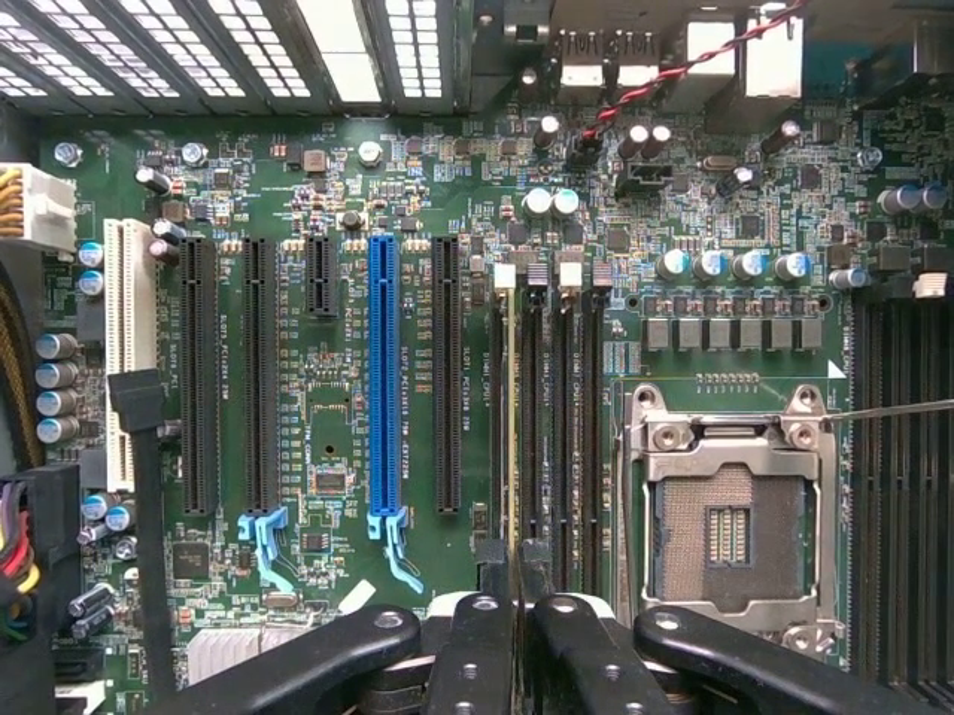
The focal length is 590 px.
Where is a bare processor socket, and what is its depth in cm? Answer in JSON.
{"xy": [731, 522], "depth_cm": 19.8}
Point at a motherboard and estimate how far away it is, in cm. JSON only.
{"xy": [343, 222], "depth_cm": 19.5}
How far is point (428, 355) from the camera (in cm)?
19.8
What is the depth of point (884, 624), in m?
0.20
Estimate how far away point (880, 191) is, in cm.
20.1
